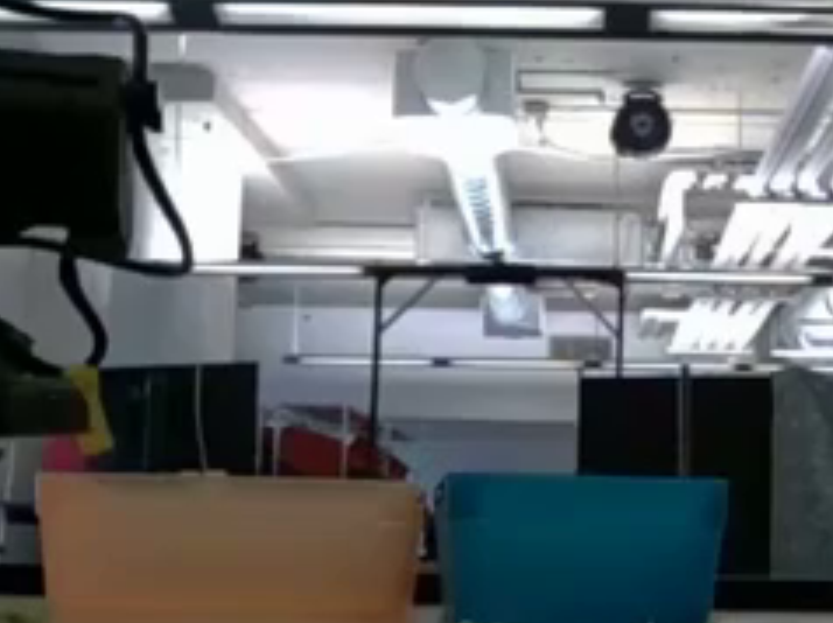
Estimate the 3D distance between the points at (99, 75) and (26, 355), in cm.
12.9
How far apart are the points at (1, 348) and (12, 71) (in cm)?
11.4
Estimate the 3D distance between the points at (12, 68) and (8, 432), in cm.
15.0
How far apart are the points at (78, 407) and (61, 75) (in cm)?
13.2
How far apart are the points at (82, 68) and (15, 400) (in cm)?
14.2
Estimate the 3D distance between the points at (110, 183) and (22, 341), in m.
0.10
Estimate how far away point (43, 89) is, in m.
0.43
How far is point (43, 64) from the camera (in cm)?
44.2
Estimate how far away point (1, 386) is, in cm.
39.0
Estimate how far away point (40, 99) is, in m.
0.42
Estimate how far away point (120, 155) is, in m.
0.43
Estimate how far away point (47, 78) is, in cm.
44.2
